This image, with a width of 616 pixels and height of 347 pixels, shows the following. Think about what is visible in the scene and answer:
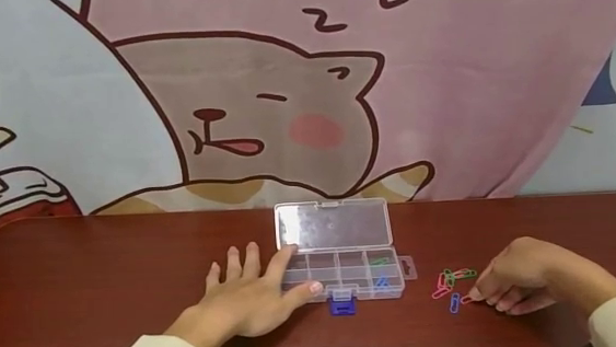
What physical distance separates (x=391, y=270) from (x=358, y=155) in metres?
0.162

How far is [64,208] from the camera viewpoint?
0.690m

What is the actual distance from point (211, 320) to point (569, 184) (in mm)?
531

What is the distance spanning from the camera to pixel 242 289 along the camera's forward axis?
50.7 cm

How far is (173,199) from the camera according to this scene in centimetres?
67.9

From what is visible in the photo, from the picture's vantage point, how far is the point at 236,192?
26.74 inches

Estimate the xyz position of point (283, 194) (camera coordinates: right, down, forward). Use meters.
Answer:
(-0.034, 0.032, 0.695)

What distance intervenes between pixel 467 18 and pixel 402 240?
0.917ft

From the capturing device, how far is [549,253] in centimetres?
47.8

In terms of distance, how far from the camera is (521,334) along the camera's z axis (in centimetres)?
53.7

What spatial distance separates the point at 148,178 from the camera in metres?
0.652

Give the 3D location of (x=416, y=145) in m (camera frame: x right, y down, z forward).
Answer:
(0.134, -0.037, 0.653)

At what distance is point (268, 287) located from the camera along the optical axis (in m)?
0.513

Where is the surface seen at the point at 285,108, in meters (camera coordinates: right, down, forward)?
(-0.027, -0.083, 0.600)

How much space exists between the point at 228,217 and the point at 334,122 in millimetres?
209

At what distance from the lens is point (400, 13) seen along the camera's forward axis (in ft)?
1.720

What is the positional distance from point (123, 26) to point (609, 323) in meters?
0.510
